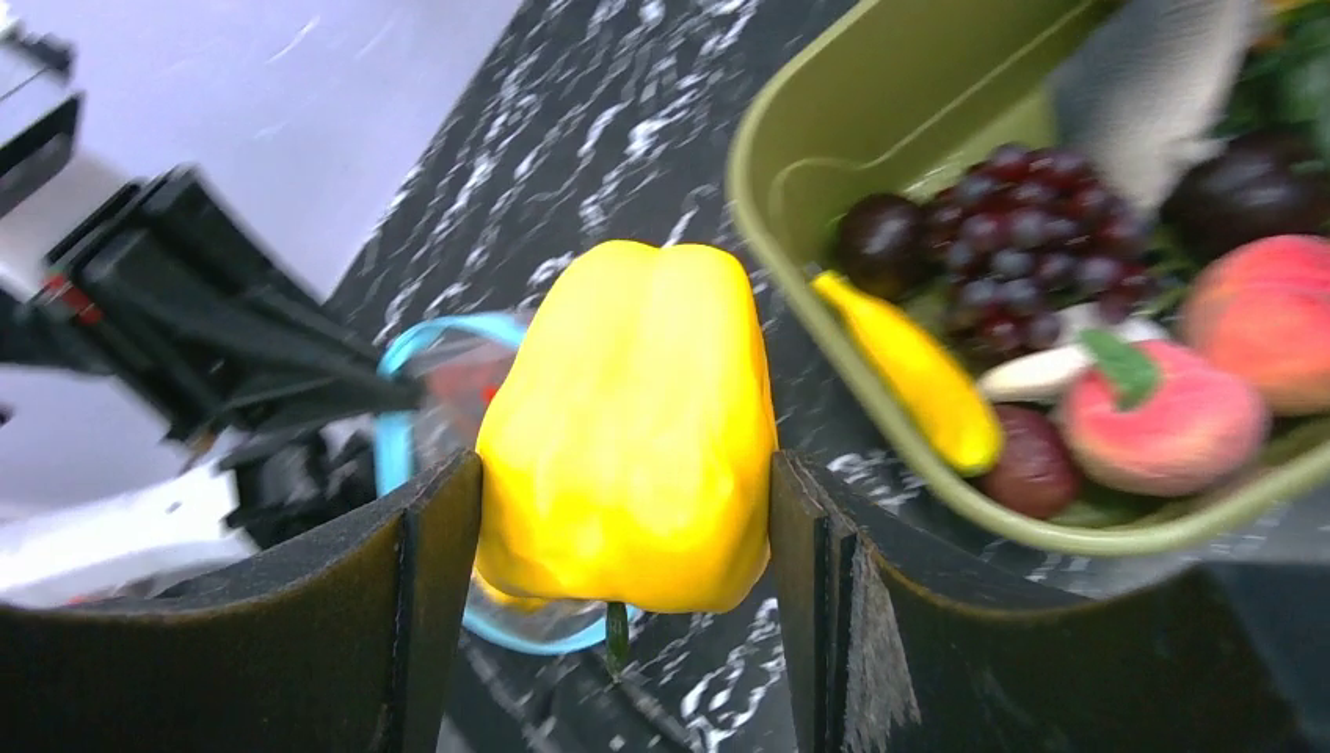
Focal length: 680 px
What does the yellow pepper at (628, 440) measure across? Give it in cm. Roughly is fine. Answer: 6 cm
